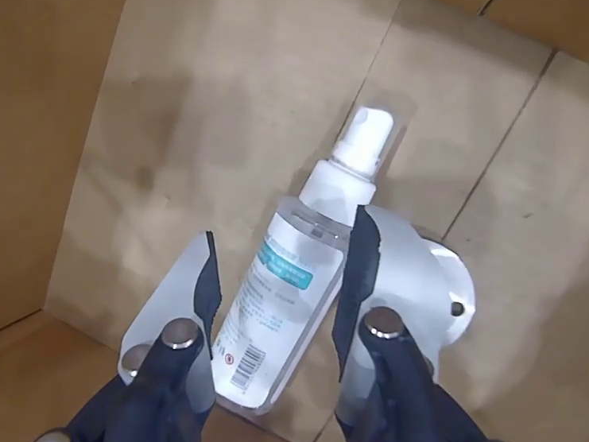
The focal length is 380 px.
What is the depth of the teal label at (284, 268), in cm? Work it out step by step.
True size ~ 2.3 cm
Edge pixels: (259, 251), (309, 285)
Size in the image = sqrt((309 - 259)**2 + (285 - 251)**2) = 60 px
Distance from the camera = focal length * true size / size in the image = 380 * 2.3 / 60 = 14.6 cm
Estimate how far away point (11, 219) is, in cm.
16.5
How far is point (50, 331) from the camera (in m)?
0.205
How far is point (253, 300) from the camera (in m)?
0.150
